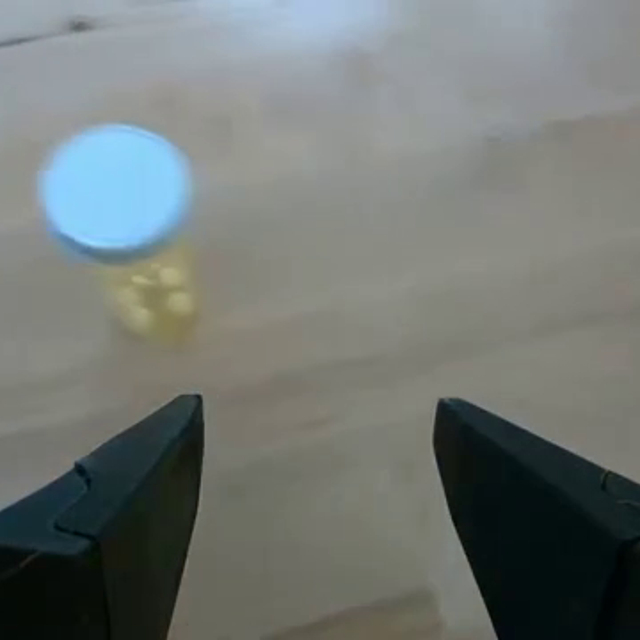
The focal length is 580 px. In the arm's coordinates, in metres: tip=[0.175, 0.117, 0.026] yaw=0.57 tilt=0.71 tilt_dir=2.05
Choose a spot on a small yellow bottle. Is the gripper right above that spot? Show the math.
Small yellow bottle: pixel (127, 212)
Where the gripper would land: (305, 457)
Gap right in the image: about -0.037 m
Gap up in the image: about 0.032 m
Image right, in the arm's axes = (cos(yaw), sin(yaw)) = (cos(0.57), sin(0.57)) = (0.842, 0.540)
Image up, in the arm's axes = (-sin(yaw), cos(yaw)) = (-0.540, 0.842)
Move = gap right * image right + gap up * image up = -0.037 * (0.842, 0.540) + 0.032 * (-0.540, 0.842) = (-0.048, 0.007) m
New position = tip + move = (0.175, 0.117) + (-0.048, 0.007) = (0.127, 0.124) m
Distance to move = sqrt((-0.048)^2 + 0.007^2) = 0.049 m
Lined up (within 0.02 m)? 0.049 >= 0.02, so no
